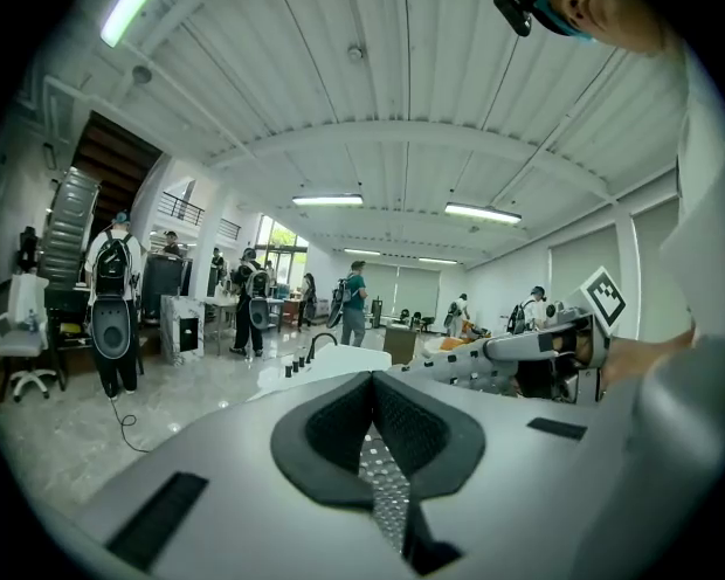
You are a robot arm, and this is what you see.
Prompt: Next, the distance between the spot at (x=364, y=125) and the spot at (x=492, y=351).
(A) 0.67 m
(B) 1.21 m
(C) 0.37 m
(D) 2.18 m
Response: (D) 2.18 m

Prompt: Camera distance of the spot at (x=382, y=131)?
(A) 0.15 m
(B) 1.40 m
(C) 0.66 m
(D) 0.31 m
Response: (B) 1.40 m

Prompt: Which of these is closer to the viewer: the spot at (x=470, y=202) or the spot at (x=434, y=299)?
(A) the spot at (x=470, y=202)
(B) the spot at (x=434, y=299)
Response: (A) the spot at (x=470, y=202)

